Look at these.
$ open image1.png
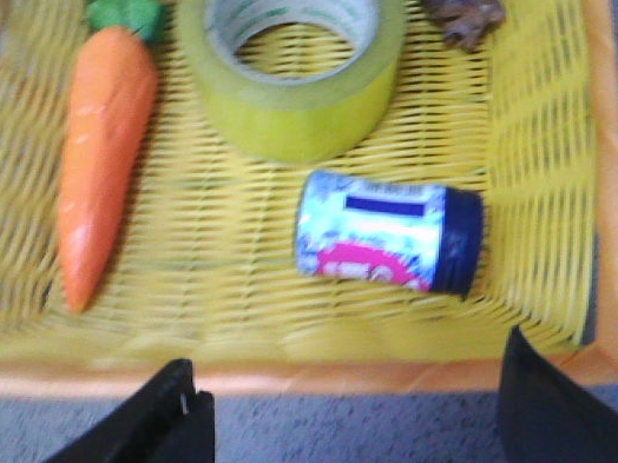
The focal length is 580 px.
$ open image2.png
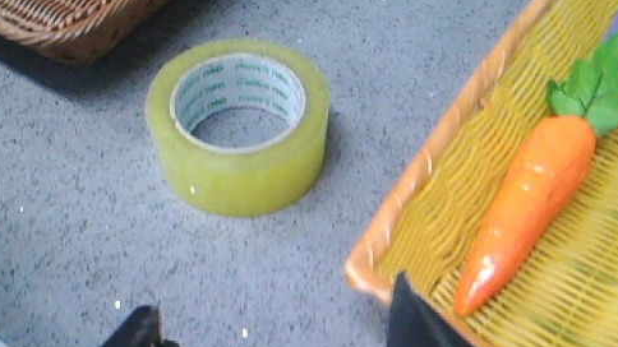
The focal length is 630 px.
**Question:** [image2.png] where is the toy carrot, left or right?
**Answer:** right

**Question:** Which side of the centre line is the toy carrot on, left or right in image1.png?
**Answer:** left

